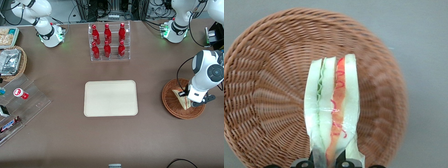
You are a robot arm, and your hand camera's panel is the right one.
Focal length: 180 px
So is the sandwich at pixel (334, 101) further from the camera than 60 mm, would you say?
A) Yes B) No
A
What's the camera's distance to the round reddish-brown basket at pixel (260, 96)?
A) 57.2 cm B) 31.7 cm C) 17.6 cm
B
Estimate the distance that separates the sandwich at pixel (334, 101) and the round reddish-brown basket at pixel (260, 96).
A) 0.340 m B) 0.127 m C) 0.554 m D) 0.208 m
D
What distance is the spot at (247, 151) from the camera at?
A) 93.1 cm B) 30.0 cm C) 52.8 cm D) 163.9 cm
B
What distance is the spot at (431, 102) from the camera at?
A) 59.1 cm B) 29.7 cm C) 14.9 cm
B
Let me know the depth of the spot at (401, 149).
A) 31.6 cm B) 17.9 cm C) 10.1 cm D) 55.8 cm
A
